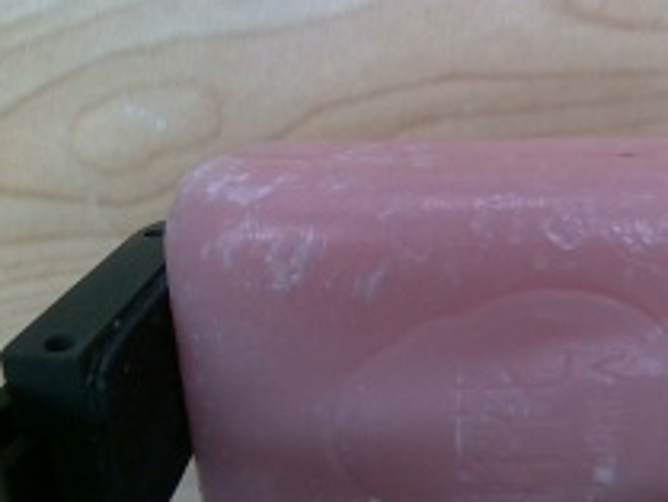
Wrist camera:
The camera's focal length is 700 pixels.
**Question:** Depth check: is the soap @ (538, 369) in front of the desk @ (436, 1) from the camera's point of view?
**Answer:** yes

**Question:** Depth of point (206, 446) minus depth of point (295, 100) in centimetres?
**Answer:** -2.4 cm

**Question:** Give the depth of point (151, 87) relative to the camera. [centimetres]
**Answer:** 11.0 cm

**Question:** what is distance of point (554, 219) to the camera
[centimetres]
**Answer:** 6.5 cm

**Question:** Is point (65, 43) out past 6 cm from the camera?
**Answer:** yes

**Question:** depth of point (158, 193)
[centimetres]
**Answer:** 11.4 cm

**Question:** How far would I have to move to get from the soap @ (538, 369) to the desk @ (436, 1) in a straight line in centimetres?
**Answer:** 5.7 cm

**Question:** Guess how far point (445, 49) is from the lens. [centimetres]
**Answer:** 10.1 cm

